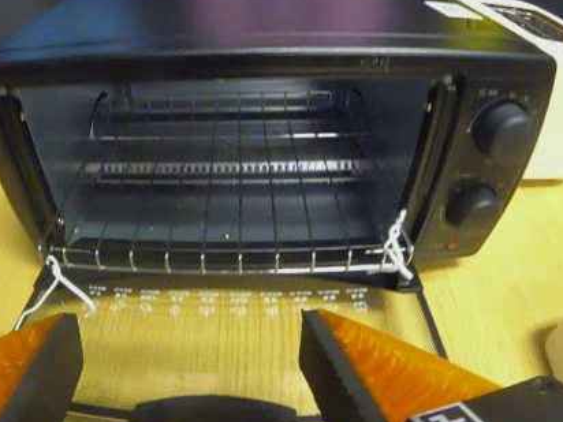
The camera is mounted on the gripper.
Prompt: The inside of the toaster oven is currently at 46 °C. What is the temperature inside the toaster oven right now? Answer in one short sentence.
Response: The inside of the toaster oven is at 46 °C.

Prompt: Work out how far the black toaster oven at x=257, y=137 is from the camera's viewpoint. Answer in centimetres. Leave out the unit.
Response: 39.4

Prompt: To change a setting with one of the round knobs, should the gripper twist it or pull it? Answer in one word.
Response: Twist

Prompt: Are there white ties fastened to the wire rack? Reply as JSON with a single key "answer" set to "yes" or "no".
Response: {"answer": "yes"}

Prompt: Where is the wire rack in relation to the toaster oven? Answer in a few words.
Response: Inside the toaster oven

